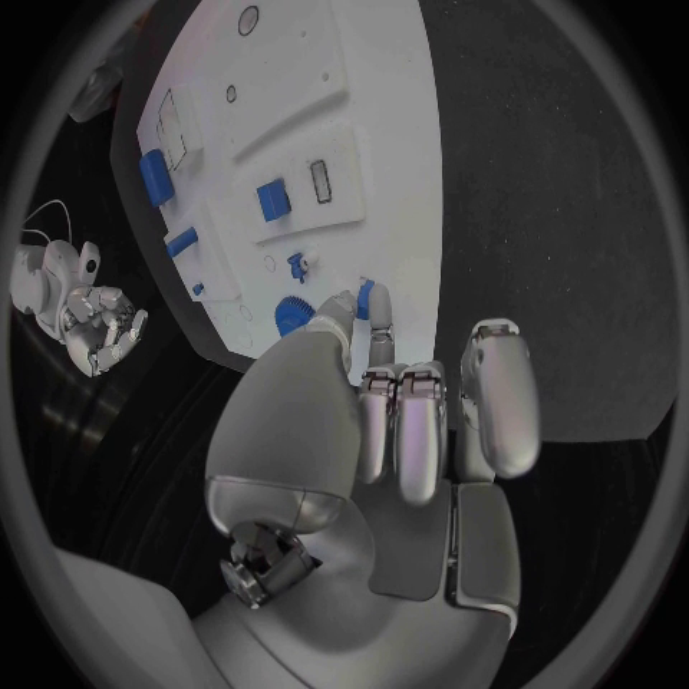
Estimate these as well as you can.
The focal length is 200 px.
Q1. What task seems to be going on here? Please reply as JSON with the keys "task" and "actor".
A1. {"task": "picking up and arranging parts on a work table", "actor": "robot hand"}

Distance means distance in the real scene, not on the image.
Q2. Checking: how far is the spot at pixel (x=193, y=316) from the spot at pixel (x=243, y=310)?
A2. About 21.7 centimeters, straight-line.

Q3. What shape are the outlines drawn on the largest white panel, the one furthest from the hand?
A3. They are round, like small circles or ovals.

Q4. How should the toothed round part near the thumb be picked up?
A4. Pinch it gently by its rim.

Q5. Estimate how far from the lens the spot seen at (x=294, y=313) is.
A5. The camera is 19.2 centimeters from the spot seen at (x=294, y=313).

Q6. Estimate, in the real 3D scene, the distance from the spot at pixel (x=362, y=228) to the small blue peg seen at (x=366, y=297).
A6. Just about 4.1 centimeters.

